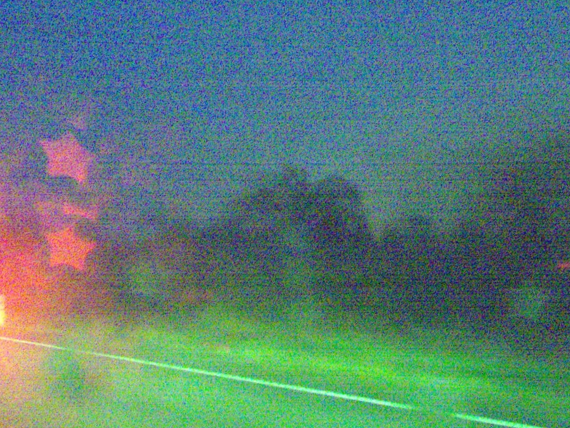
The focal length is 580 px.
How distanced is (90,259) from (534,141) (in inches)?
653

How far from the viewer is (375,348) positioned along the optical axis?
10.8m

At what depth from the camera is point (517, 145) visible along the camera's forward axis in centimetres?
1000

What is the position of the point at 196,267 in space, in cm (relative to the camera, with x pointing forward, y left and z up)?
(1557, 231, -139)

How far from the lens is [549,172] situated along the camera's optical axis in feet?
31.3

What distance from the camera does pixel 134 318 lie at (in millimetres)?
17603

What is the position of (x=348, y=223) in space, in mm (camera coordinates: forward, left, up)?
(12521, -1393, -207)

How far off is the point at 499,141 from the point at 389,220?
116 inches

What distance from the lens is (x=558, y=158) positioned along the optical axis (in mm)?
9491

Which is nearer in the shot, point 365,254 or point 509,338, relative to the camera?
point 509,338

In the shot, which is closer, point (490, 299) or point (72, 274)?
point (490, 299)

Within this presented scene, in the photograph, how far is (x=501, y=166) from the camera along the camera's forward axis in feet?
33.1

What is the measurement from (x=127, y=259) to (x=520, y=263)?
11893 mm

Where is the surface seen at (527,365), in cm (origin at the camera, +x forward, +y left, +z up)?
(886, -390, -235)

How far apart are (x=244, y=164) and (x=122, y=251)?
596 cm

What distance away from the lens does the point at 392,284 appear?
11689 mm

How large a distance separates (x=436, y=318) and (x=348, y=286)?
82.9 inches

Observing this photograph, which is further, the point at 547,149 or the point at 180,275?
the point at 180,275

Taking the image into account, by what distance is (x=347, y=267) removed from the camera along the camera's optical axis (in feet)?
38.6

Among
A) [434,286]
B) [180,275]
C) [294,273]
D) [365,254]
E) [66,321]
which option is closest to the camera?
[434,286]

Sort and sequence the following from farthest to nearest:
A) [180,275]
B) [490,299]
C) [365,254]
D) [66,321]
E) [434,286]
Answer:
[66,321] → [180,275] → [365,254] → [434,286] → [490,299]

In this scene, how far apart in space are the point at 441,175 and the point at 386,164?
2121 millimetres

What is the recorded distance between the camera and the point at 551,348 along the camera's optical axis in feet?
29.1
